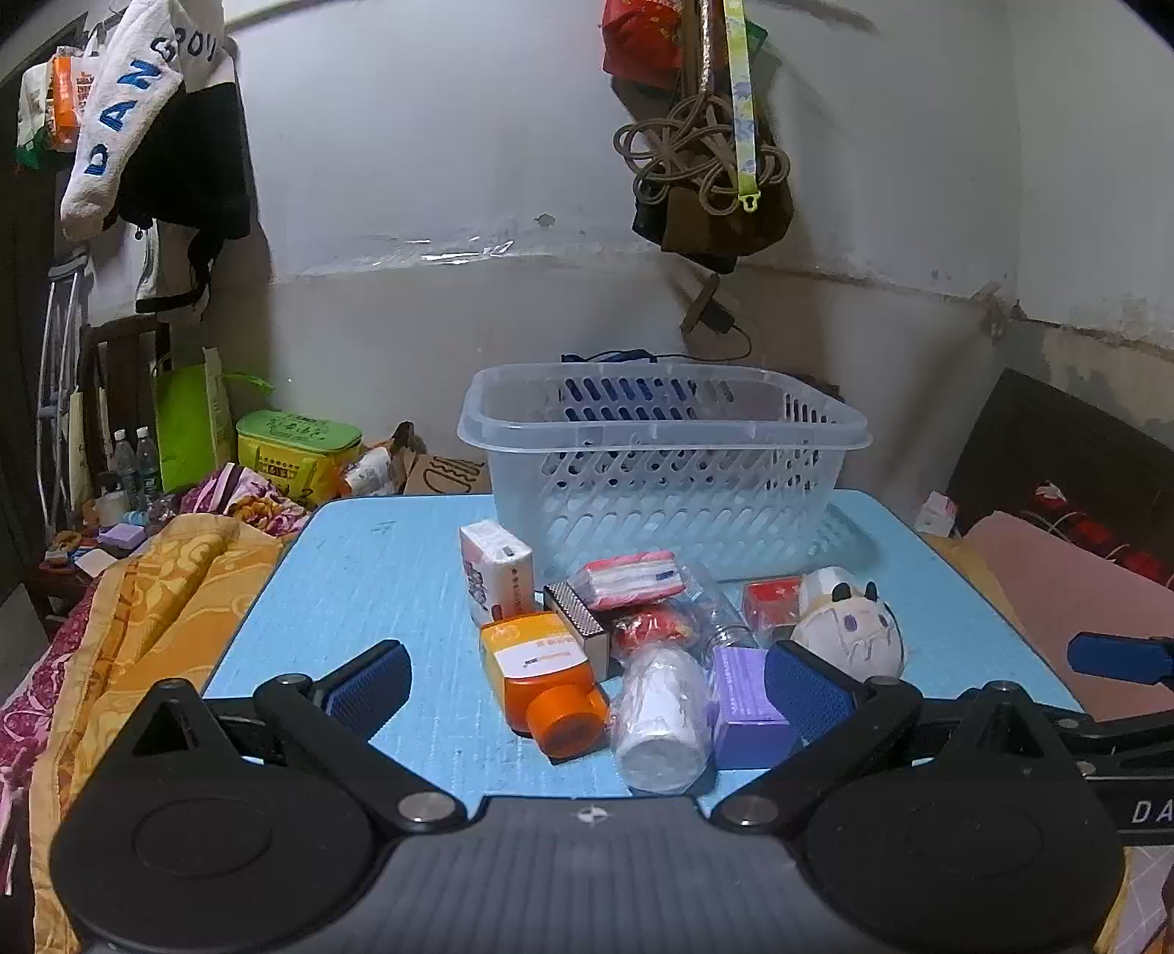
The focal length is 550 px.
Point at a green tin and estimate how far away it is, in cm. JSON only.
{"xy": [301, 440], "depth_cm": 103.8}
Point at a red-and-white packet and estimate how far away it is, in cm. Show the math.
Location: (635, 580)
Opposite edges: (574, 590), (682, 571)
Size in the image = √((682 − 574)² + (590 − 571)²) = 110 px
Real size ≈ 6.4 cm
Distance from the camera = focal length × real size ÷ size in the image = 550 × 6.4 ÷ 110 = 32.0 cm
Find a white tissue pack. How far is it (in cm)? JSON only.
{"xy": [496, 569], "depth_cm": 29.8}
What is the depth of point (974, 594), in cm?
39.1
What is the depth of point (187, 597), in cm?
72.4
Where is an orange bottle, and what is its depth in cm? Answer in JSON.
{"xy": [540, 679], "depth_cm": 25.9}
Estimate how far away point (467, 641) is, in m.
0.34
